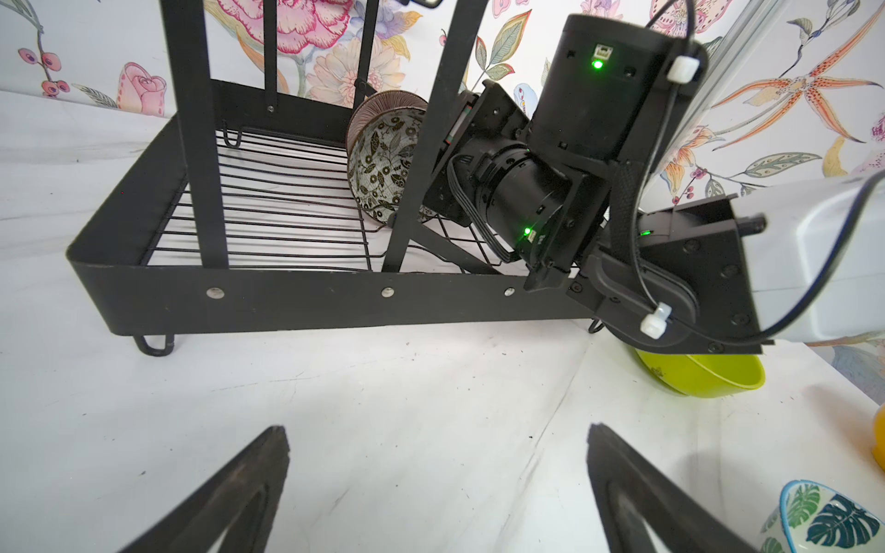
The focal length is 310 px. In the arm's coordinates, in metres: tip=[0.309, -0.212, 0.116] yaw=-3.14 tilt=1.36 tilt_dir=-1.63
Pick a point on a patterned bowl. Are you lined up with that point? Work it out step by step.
Patterned bowl: pixel (803, 521)
Spot straight below the gripper: (375, 543)
Error right in the picture ≈ 0.272 m
Error up in the picture ≈ 0.017 m
Picture right, in the arm's axes = (cos(yaw), sin(yaw)) = (cos(-3.14), sin(-3.14)) = (-1.000, -0.002)
Picture up, in the arm's axes = (-sin(yaw), cos(yaw)) = (0.002, -1.000)
Move = error right × picture right + error up × picture up = 0.272 × (-1.000, -0.002) + 0.017 × (0.002, -1.000) = (-0.272, -0.018) m
Goal = tip + move = (0.309, -0.212) + (-0.272, -0.018) = (0.037, -0.230) m
Length of the move = √((-0.272)² + (-0.018)²) = 0.273 m
Lined up (within 0.02 m)? 0.273 ≥ 0.02, so no
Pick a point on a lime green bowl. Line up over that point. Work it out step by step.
Lime green bowl: pixel (696, 375)
Spot straight below the gripper: (375, 543)
Error right in the picture ≈ 0.254 m
Error up in the picture ≈ 0.110 m
Picture right, in the arm's axes = (cos(yaw), sin(yaw)) = (cos(-3.14), sin(-3.14)) = (-1.000, -0.002)
Picture up, in the arm's axes = (-sin(yaw), cos(yaw)) = (0.002, -1.000)
Move = error right × picture right + error up × picture up = 0.254 × (-1.000, -0.002) + 0.110 × (0.002, -1.000) = (-0.254, -0.111) m
Goal = tip + move = (0.309, -0.212) + (-0.254, -0.111) = (0.055, -0.323) m
Length of the move = √((-0.254)² + (-0.111)²) = 0.277 m
Lined up before moving (within 0.02 m)? 0.277 ≥ 0.02, so no
